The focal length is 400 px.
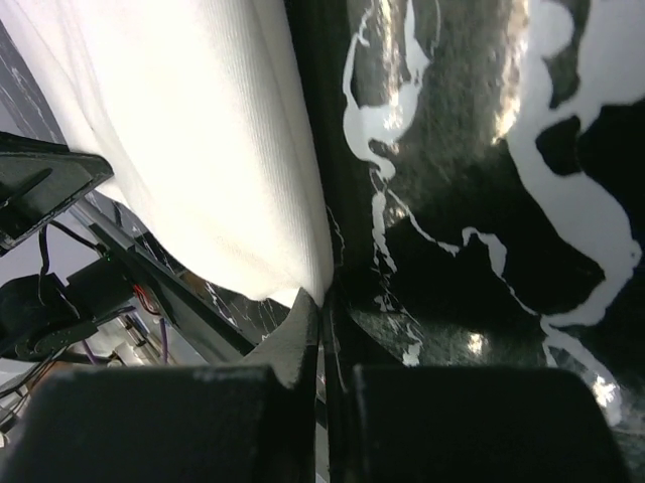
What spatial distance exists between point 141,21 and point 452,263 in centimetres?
11.2

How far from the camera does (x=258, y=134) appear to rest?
9.9 centimetres

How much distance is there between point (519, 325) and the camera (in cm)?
9.1

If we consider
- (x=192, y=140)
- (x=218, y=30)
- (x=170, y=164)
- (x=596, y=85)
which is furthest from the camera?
(x=170, y=164)

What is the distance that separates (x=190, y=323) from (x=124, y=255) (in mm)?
134

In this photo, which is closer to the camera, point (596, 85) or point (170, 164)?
point (596, 85)

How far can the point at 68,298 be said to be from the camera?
0.441 metres

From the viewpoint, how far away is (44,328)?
41.1cm

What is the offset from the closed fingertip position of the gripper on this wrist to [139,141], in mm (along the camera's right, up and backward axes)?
(-79, 64, -19)

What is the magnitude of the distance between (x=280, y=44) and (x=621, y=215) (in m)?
0.074

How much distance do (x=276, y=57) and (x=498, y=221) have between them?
60 mm

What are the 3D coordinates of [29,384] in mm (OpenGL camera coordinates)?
(-517, -242, -679)

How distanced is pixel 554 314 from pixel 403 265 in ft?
0.128

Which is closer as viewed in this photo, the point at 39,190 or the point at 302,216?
the point at 302,216

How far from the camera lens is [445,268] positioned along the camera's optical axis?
0.322 ft

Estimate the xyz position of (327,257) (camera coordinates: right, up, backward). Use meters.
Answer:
(0.000, -0.004, -0.123)

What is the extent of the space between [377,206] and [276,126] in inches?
1.29

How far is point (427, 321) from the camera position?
0.381 ft

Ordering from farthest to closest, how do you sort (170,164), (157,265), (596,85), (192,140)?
(157,265) > (170,164) > (192,140) > (596,85)

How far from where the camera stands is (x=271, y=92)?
9.1 centimetres

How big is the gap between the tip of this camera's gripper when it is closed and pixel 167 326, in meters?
0.472

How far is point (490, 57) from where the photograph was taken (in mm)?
64

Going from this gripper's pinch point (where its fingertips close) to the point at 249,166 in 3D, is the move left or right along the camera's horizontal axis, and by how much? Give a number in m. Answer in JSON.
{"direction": "left", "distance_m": 0.020}

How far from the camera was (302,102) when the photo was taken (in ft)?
0.317

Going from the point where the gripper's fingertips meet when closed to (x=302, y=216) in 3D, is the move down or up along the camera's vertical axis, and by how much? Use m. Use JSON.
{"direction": "up", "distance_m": 0.027}

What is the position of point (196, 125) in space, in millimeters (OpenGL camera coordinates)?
(-41, 38, -124)

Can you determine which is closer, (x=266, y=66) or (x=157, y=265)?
(x=266, y=66)
